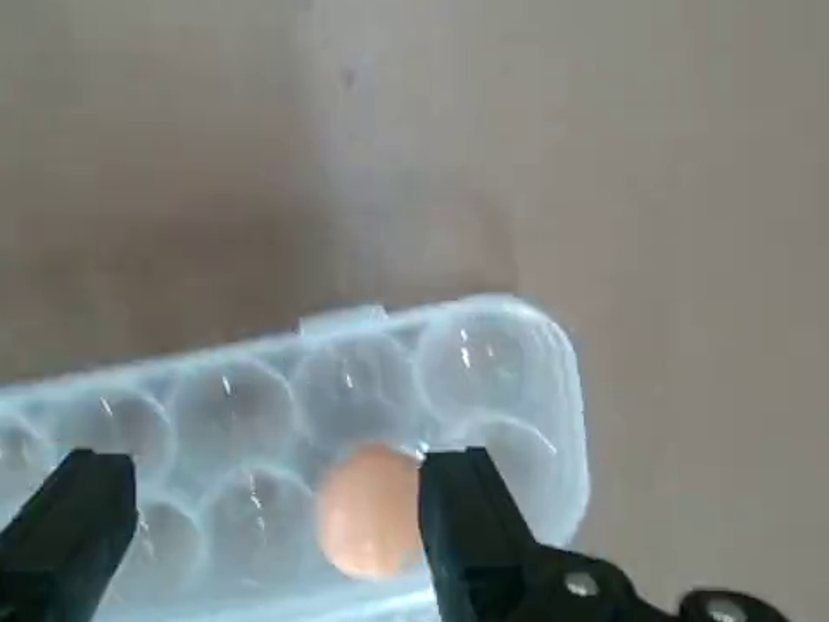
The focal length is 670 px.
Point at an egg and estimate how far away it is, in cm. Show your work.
Location: (370, 514)
Edge pixels: (367, 446), (370, 577)
Size in the image = sqrt((370 - 367)^2 + (577 - 446)^2) = 131 px
Real size: about 4.6 cm
Distance = focal length * real size / size in the image = 670 * 4.6 / 131 = 23.5 cm
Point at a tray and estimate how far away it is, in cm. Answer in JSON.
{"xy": [216, 403], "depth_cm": 26.1}
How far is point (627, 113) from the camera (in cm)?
26.1
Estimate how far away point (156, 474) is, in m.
0.258
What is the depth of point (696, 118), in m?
0.263
